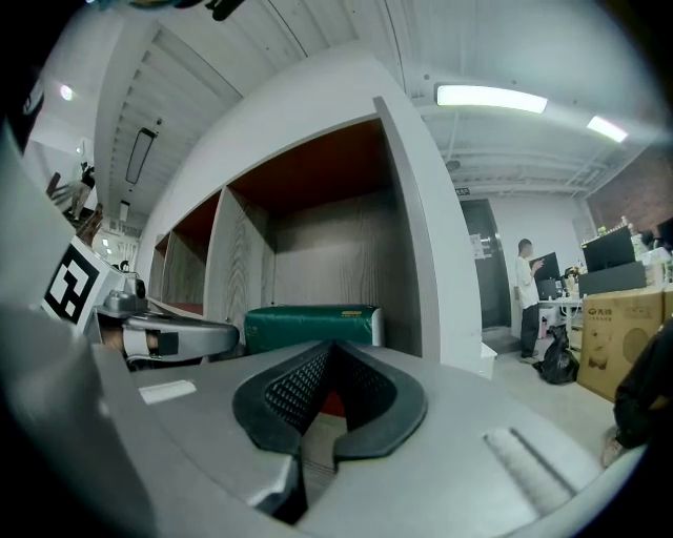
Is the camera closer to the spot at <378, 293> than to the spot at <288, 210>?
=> Yes
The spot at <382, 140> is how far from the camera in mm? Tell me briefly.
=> 157 millimetres.
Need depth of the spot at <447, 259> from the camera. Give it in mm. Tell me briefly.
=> 201 millimetres or so.
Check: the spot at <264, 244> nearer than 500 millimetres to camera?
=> Yes
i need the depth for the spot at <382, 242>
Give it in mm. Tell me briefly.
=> Close to 241 millimetres.
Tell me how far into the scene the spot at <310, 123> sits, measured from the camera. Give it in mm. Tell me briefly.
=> Close to 371 millimetres.
